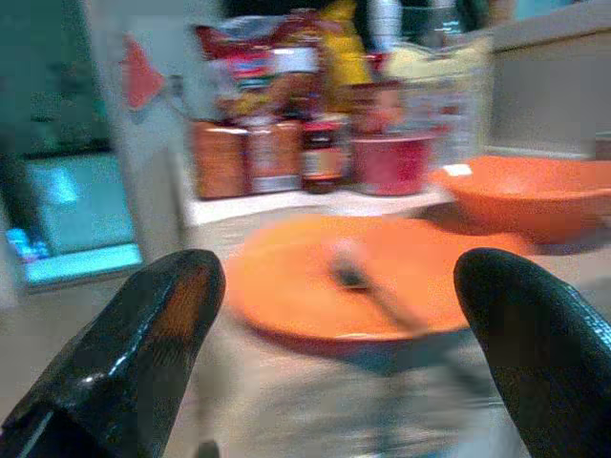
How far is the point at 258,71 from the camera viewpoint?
57.0 centimetres

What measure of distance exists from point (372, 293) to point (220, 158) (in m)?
0.388

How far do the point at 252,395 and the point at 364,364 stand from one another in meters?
0.065

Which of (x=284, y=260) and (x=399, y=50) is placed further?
(x=399, y=50)

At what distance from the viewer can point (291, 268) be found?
31.1 cm

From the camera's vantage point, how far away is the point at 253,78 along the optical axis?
572 millimetres

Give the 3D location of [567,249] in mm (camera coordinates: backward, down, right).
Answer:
(-328, 18, 220)

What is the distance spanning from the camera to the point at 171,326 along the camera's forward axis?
71 mm

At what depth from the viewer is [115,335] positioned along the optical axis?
6.2cm

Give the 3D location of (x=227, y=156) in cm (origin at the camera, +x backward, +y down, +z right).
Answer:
(-58.4, -10.8, -12.1)

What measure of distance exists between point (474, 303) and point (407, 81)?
59.3cm

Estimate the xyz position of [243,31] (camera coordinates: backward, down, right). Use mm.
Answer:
(-564, -285, -94)

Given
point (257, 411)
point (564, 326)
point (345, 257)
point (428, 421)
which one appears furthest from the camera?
point (345, 257)

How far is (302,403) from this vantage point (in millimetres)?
209

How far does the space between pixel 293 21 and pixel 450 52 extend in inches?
10.00

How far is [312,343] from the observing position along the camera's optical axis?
0.227 m

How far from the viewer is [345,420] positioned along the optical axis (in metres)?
0.227

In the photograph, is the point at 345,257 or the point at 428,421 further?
the point at 345,257

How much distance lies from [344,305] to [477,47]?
0.521m

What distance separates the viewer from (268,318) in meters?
0.234

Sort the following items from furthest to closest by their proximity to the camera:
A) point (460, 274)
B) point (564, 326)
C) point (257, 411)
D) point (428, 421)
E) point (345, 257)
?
point (345, 257)
point (428, 421)
point (257, 411)
point (460, 274)
point (564, 326)

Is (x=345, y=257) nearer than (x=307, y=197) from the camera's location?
Yes

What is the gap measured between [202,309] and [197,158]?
0.524 metres
